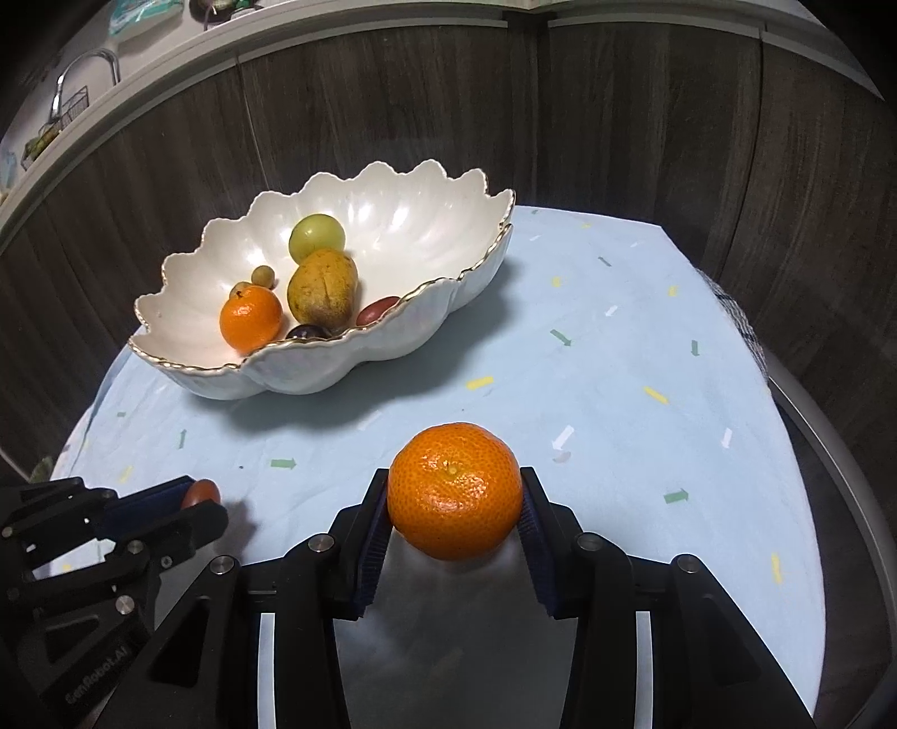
Q1. From the camera's view, a person staring at the green round fruit at pixel (319, 231) hears 'look at the orange at pixel (456, 489)'. Which way do they turn, right or left?
A) left
B) right
A1. B)

Q2. If a torch held at the camera lights two identical objects, which ends up lit more weakly, the orange at pixel (456, 489) or the green round fruit at pixel (319, 231)?
A) the orange
B) the green round fruit
A2. B)

Q3. A sideways reach starts at the green round fruit at pixel (319, 231) and ends at the orange at pixel (456, 489). Which image direction is that, left or right?
A) right
B) left
A3. A)

Q4. Suppose the photo is turned upside down. Does the green round fruit at pixel (319, 231) end up nearer the bottom than the orange at pixel (456, 489)?
A) yes
B) no
A4. A)

